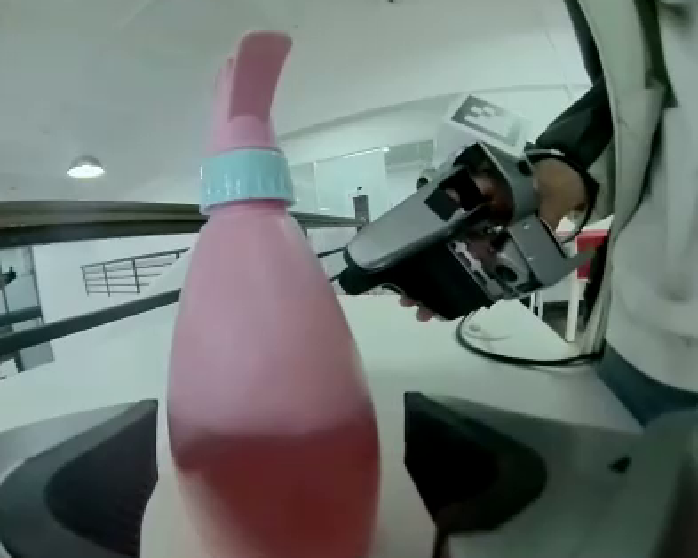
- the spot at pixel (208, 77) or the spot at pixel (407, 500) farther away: the spot at pixel (208, 77)
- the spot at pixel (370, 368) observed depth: 299 mm
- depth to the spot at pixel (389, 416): 218 mm
